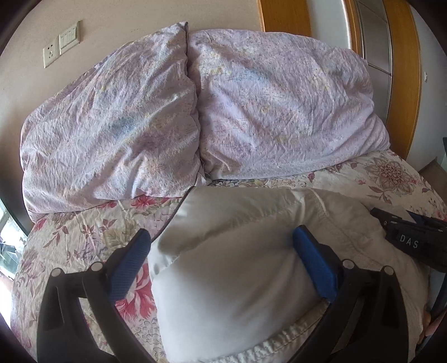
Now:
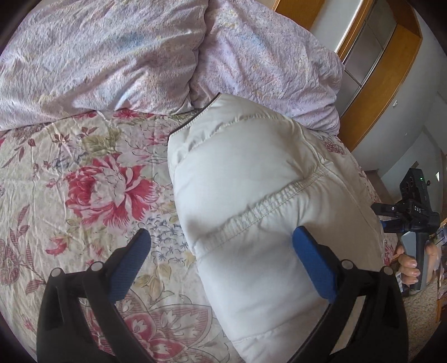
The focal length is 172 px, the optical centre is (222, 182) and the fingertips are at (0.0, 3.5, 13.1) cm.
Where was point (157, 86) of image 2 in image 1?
[161, 170]
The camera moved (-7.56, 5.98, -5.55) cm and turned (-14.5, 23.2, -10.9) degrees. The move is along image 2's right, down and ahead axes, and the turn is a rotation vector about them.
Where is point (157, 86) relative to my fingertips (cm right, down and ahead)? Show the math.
In image 1: (161, 170)
Lens distortion: too large to triangulate
Depth: about 25.7 cm
Right of the camera: about -11.6 cm
Down from the camera: about -17.1 cm
From the fingertips = (right, down, depth) - fingertips = (-11.6, -17.1, 25.7) - (0.0, 3.5, 13.1) = (-11.6, -20.6, 12.6) cm
Between the fingers? no
